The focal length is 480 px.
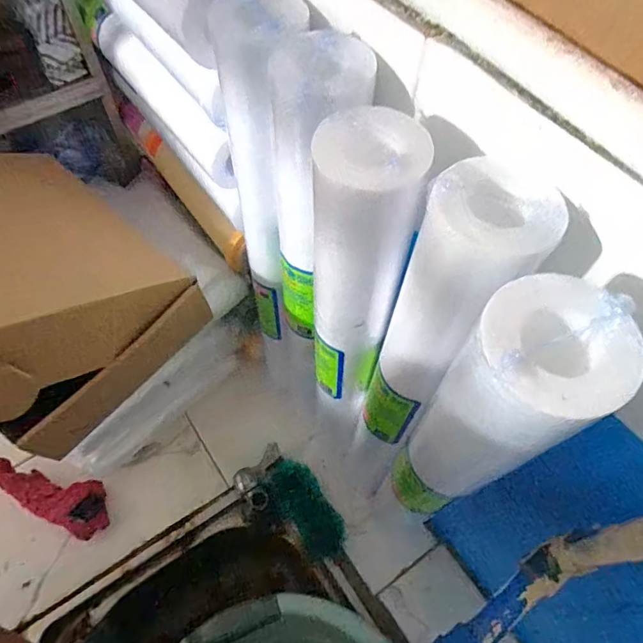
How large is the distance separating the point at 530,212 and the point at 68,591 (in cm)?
65.2

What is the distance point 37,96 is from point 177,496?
0.52 metres

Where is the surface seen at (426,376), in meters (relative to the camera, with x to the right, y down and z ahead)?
(0.070, 0.037, 0.320)

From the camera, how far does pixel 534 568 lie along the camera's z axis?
337mm

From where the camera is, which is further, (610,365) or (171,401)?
(171,401)

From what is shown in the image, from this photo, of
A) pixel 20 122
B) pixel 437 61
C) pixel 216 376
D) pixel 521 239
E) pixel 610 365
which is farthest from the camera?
pixel 216 376

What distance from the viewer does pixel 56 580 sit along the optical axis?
1.912ft

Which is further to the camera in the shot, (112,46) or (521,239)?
(112,46)

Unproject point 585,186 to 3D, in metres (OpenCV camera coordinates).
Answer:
(0.119, -0.061, 0.218)

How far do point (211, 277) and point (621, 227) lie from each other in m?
0.43

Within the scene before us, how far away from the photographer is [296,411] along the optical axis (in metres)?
0.68

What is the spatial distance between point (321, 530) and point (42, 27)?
666 millimetres

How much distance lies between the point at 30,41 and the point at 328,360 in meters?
0.49

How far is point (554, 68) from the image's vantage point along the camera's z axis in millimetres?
188

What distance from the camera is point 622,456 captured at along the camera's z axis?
0.51 metres

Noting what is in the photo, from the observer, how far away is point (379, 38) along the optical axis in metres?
0.34

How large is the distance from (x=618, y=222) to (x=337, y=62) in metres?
0.17

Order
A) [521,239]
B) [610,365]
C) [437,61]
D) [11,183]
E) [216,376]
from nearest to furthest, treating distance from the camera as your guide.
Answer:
[610,365], [521,239], [437,61], [11,183], [216,376]

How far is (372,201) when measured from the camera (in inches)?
9.13

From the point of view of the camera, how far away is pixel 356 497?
640 millimetres

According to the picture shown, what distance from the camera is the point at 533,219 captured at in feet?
0.71

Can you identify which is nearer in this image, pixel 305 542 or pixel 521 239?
pixel 521 239

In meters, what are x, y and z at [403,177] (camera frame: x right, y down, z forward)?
(0.039, -0.068, 0.227)
